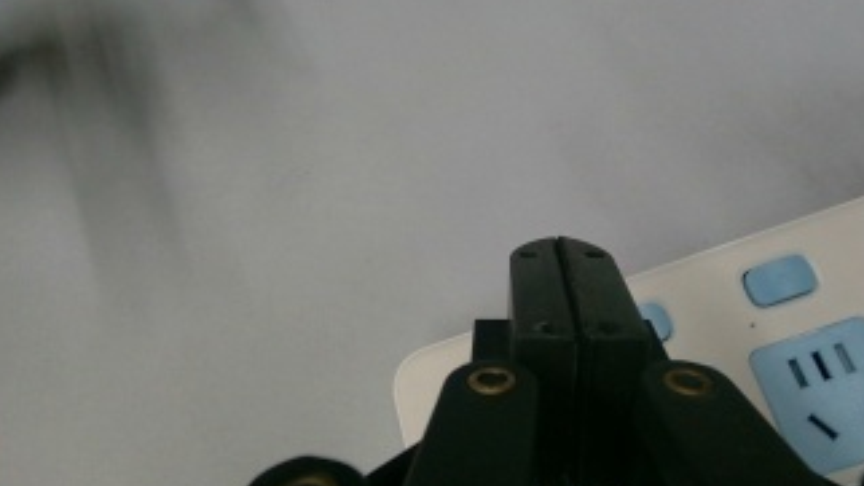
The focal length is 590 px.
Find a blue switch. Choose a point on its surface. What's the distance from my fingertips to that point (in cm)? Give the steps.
Where the fingertips would meet: at (541, 275), depth ≈ 11.2 cm
Blue switch: at (779, 280), depth ≈ 16.2 cm
Forward = object depth - fingertip depth = 16.2 - 11.2 = 5.0 cm
Right of the fingertips ≈ 7.0 cm
Down from the fingertips ≈ 0.4 cm
Straight-line distance = √(forward² + right² + down²) = √(5.0² + 7.0² + 0.4²) = 8.6 cm
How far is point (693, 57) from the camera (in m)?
0.225
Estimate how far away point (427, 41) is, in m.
0.255
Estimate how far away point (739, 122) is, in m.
0.212
